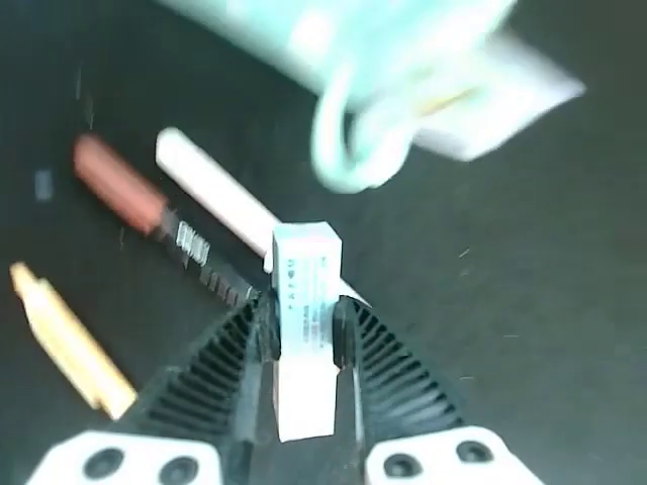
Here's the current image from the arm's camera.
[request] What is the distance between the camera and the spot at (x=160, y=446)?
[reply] 3.0in
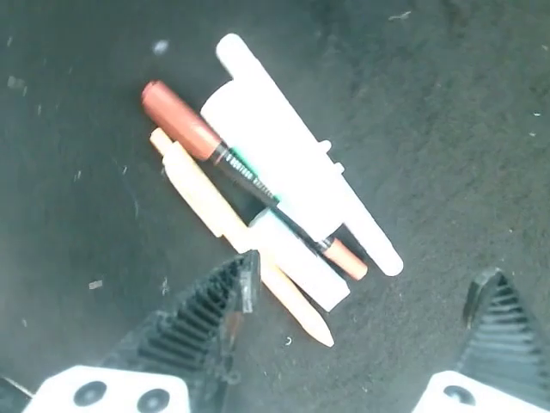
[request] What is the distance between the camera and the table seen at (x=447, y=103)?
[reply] 7.5in
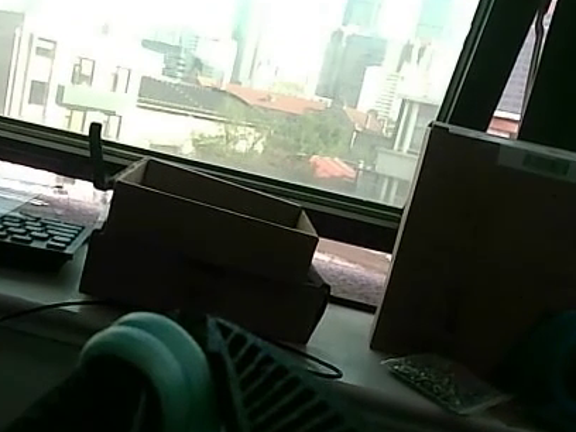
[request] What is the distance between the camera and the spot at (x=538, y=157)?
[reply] 21.0in
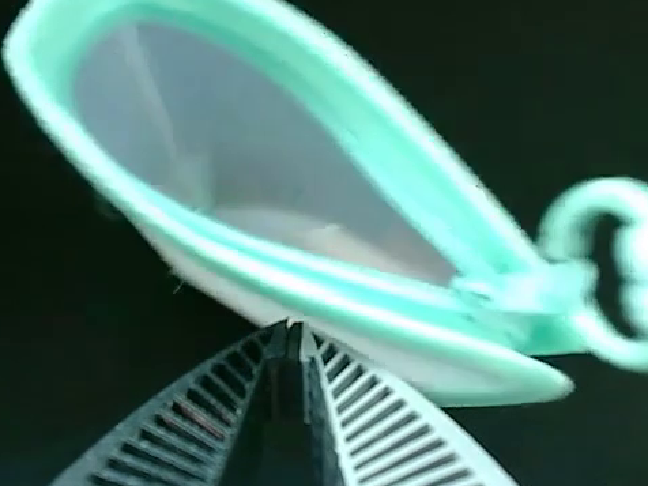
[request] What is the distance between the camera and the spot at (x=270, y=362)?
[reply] 4.8in
